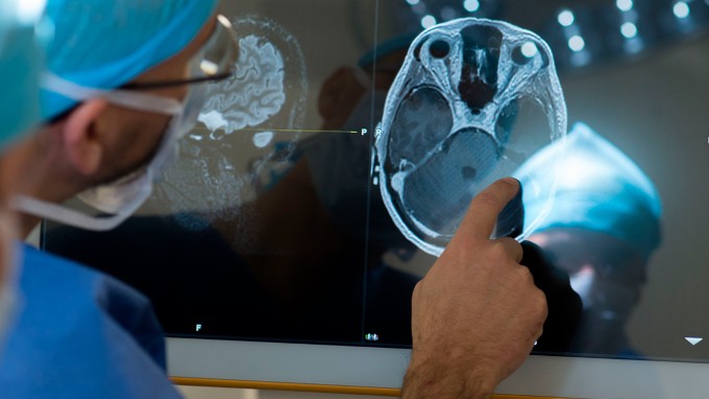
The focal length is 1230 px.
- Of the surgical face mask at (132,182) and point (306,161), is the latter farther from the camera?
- yes
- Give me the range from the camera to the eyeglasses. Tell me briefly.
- The camera is 103cm from the eyeglasses.
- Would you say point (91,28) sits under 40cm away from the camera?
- no
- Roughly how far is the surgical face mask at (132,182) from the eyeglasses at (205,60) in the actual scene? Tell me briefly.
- It's about 12cm.
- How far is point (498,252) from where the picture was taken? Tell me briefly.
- Approximately 115cm.
